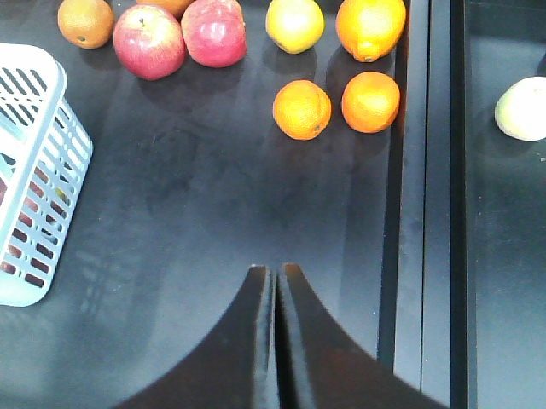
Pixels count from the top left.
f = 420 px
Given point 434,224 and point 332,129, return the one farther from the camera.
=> point 332,129
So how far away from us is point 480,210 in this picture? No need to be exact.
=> 52 cm
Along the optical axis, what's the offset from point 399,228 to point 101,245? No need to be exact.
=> 7 cm
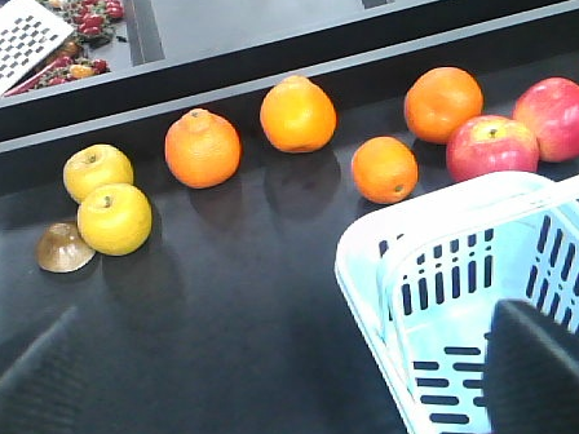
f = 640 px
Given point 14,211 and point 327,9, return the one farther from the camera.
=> point 327,9
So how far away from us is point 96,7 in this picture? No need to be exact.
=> 113 cm
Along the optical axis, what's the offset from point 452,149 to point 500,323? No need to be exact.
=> -58 cm
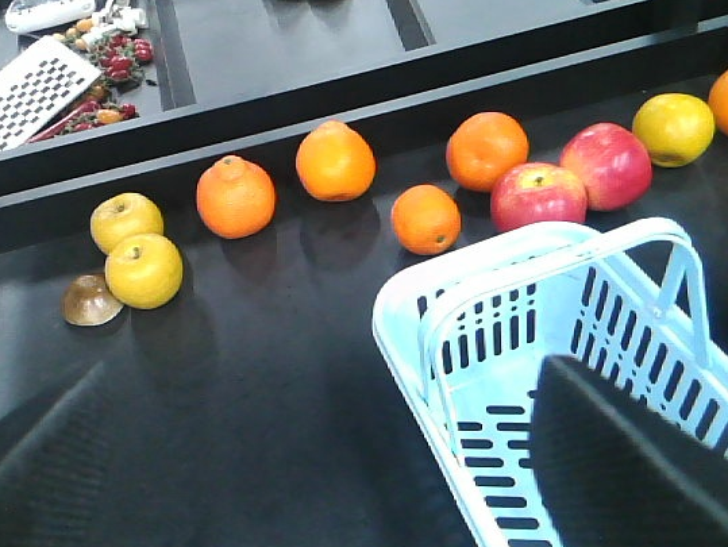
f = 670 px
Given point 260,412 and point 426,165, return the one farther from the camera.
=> point 426,165
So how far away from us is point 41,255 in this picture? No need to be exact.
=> 81 cm
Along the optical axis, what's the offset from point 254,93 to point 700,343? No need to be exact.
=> -43 cm
